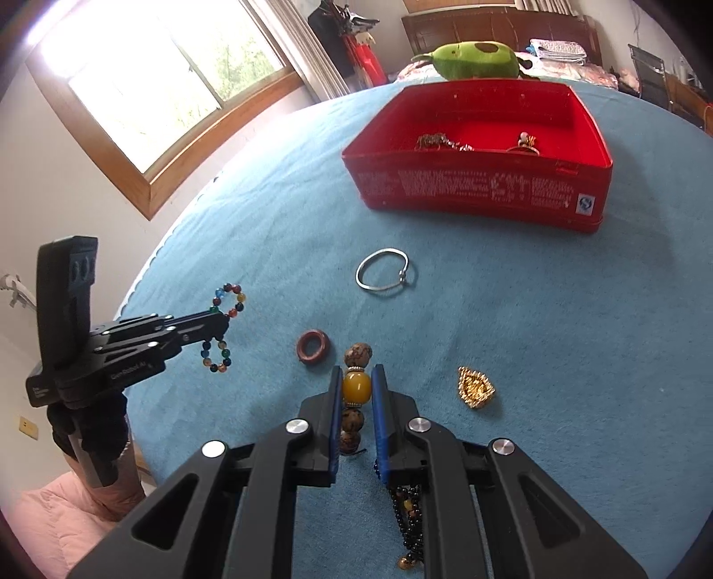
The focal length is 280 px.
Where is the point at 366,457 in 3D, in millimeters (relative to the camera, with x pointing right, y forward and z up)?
(7, 160, -101)

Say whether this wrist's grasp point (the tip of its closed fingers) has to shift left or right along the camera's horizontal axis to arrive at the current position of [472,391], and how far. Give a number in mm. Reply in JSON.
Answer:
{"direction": "right", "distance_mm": 71}

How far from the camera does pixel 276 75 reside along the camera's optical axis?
1429mm

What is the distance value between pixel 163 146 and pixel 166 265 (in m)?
1.21

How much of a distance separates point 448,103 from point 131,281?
4.981 ft

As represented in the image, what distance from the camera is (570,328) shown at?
143mm

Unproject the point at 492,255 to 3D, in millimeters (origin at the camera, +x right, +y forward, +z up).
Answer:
(108, 197, 39)

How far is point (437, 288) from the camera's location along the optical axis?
0.20 metres

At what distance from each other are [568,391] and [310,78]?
2.21 m

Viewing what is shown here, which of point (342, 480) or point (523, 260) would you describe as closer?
point (342, 480)

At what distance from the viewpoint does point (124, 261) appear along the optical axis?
1.01 m

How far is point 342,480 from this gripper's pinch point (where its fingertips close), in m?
0.09

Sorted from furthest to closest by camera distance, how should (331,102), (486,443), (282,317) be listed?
(331,102) → (282,317) → (486,443)

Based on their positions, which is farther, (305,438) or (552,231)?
(552,231)

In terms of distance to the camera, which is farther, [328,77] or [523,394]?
[328,77]

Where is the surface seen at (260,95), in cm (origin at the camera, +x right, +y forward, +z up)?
(-63.6, 134.2, 137.9)

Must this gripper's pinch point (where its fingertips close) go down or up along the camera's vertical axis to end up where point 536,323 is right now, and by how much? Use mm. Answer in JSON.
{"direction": "up", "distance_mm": 24}

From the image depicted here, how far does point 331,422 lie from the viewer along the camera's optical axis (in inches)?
3.09

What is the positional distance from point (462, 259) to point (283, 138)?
63.8cm

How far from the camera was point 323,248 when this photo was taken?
0.28 meters

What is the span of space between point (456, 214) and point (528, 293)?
105mm

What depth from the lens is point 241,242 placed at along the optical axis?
369mm

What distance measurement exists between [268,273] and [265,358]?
0.11m

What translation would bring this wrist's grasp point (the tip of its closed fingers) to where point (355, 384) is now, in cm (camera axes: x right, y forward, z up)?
(-0.1, -2.2, 0.4)

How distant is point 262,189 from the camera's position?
0.45m

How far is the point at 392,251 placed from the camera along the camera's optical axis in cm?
24.0

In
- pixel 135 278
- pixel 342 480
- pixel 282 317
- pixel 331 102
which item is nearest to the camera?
pixel 342 480
